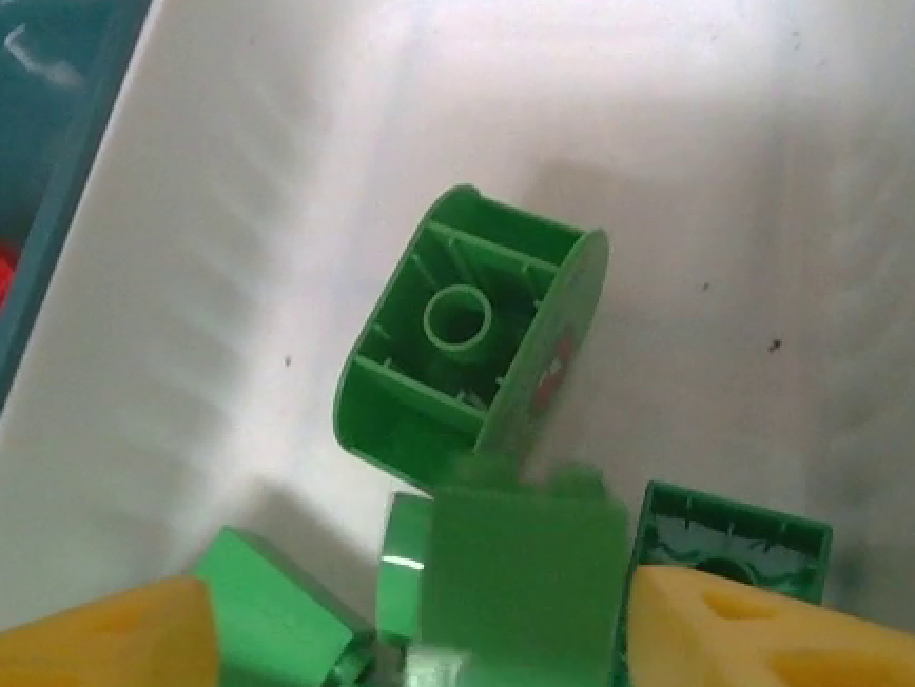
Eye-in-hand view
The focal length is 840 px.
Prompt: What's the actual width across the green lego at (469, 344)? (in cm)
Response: 4.1

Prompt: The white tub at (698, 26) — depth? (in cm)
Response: 20.9

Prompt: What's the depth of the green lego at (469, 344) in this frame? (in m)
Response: 0.151

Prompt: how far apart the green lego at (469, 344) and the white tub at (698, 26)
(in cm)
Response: 11.6

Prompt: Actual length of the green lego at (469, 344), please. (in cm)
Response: 5.7

